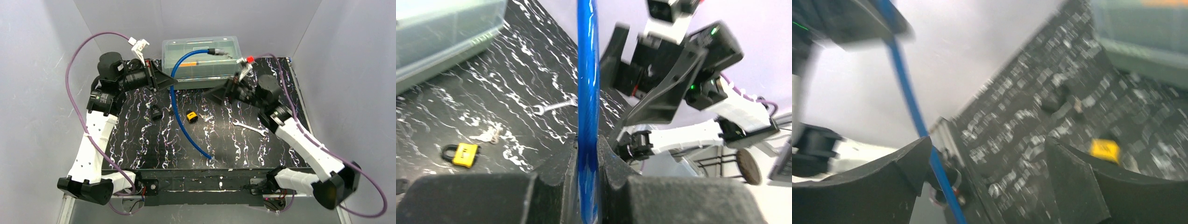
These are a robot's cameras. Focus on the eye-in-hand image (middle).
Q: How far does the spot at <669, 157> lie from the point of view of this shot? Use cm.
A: 92.7 cm
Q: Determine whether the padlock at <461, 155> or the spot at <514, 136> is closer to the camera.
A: The padlock at <461, 155>
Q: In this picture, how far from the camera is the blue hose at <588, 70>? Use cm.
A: 11.3 cm
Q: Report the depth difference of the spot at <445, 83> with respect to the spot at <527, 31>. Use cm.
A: -22.9 cm
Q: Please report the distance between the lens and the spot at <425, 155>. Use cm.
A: 40.8 cm
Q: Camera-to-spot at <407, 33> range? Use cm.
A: 31.5 cm
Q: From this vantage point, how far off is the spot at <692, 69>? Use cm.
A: 24.4 cm
